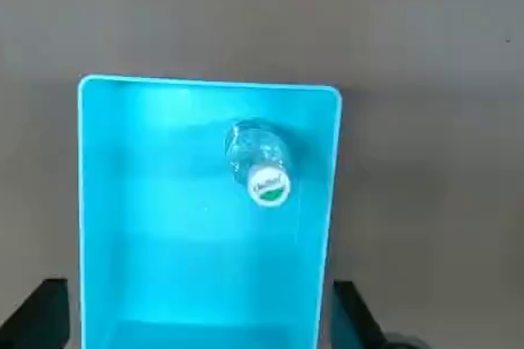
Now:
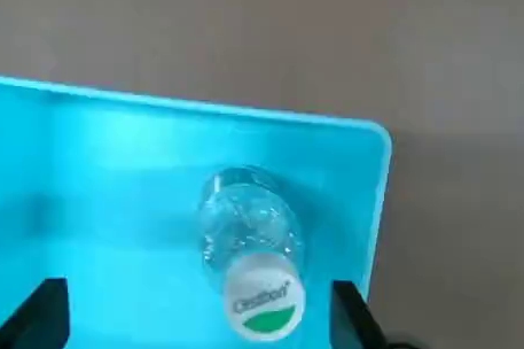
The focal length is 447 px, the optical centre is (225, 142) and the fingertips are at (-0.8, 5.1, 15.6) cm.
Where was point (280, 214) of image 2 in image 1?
[276, 146]
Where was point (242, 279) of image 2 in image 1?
[256, 174]
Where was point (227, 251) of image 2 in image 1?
[248, 165]
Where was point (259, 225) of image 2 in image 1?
[265, 151]
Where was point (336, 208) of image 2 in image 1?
[311, 142]
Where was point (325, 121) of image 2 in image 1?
[300, 87]
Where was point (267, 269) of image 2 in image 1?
[270, 169]
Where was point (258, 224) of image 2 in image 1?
[264, 151]
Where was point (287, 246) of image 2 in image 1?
[280, 159]
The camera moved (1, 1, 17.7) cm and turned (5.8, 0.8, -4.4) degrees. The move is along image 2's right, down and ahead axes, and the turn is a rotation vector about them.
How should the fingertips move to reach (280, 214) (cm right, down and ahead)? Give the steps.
Match in image 1: (276, 146)
Lens distortion: small
With the camera's turn undone = (276, 146) rotated by (-5.8, -0.8, 4.4) degrees = (268, 195)
Disparity in y = 195 - 214 = -19 px
Pixels from centre = 195 - 142 = 53 px
Depth = (focal length * move down - pixels from centre * move ahead) / disparity = (447 * 1 - 53 * 17.7) / (-19) = (447 - 938.1) / (-19) = -491.1 / (-19) = 25.8 cm
Right of the camera = (x - centre x) * depth / focal length = (280 - 225) * 25.8 / 447 = 3.2 cm
Down from the camera = (y - centre y) * depth / focal length = (214 - 142) * 25.8 / 447 = 4.2 cm
Offset = (right, down, depth) - fingertips = (3.2, 4.2, 25.8) - (-0.8, 5.1, 15.6) = (4.0, -0.9, 10.2) cm
Would closing now pinch that exact spot? no
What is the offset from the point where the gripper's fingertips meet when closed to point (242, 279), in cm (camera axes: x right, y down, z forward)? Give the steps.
Match in image 1: (256, 174)
Lens distortion: small
With the camera's turn undone = (256, 174) rotated by (-5.8, -0.8, 4.4) degrees = (246, 222)
Disparity in y = 222 - 279 = -57 px
Pixels from centre = 222 - 142 = 80 px
Depth = (focal length * move down - pixels from centre * move ahead) / disparity = (447 * 1 - 80 * 17.7) / (-57) = (447 - 1416) / (-57) = -969 / (-57) = 17.0 cm
Right of the camera = (x - centre x) * depth / focal length = (242 - 225) * 17.0 / 447 = 0.6 cm
Down from the camera = (y - centre y) * depth / focal length = (279 - 142) * 17.0 / 447 = 5.2 cm
Offset = (right, down, depth) - fingertips = (0.6, 5.2, 17.0) - (-0.8, 5.1, 15.6) = (1.4, 0.1, 1.4) cm
Would closing now pinch that exact spot? maybe
